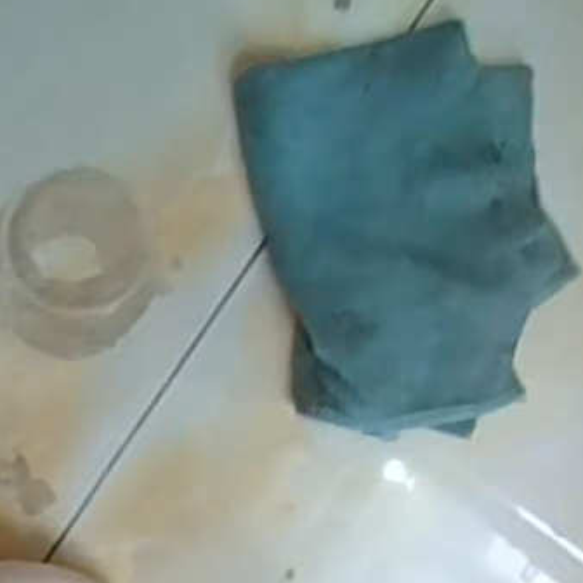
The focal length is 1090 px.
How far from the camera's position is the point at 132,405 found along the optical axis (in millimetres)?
477

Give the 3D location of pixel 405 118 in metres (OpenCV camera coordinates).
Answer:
(0.048, -0.073, 0.472)

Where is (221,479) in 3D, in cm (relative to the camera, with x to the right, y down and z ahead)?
(-3.2, 8.5, 48.3)

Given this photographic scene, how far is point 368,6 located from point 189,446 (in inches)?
8.13

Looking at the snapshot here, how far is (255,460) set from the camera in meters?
0.48

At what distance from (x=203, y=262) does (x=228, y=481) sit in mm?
98

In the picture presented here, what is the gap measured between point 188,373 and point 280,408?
0.143 ft

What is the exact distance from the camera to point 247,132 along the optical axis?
1.538ft

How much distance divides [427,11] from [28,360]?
22.9cm

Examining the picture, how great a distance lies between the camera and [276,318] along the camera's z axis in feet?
1.57

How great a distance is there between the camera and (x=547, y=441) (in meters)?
0.50

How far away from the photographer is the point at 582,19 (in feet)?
1.62

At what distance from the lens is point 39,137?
460 millimetres

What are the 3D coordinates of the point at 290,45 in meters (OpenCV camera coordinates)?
(-0.001, -0.105, 0.477)

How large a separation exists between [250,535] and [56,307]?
13.4 cm

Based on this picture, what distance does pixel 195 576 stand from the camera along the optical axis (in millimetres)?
486

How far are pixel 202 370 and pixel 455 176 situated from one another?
0.14 metres

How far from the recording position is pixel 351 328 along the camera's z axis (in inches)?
18.06
